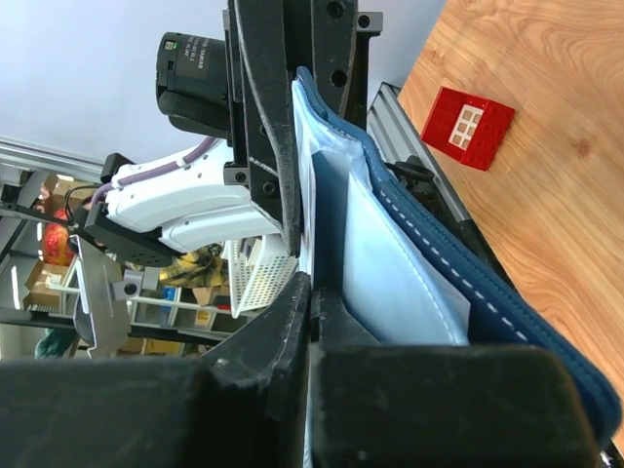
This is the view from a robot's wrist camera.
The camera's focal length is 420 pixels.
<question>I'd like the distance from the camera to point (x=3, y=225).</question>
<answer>465.3 centimetres</answer>
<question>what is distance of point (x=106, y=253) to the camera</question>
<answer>87.9 centimetres</answer>
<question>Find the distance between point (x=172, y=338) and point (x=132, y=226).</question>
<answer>432.7 centimetres</answer>
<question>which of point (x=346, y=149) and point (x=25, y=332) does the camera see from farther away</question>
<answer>Point (x=25, y=332)</answer>
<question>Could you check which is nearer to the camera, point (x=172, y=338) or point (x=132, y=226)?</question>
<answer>Point (x=132, y=226)</answer>
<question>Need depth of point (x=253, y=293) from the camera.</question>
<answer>95.1 centimetres</answer>
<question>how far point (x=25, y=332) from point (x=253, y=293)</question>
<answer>514.6 centimetres</answer>
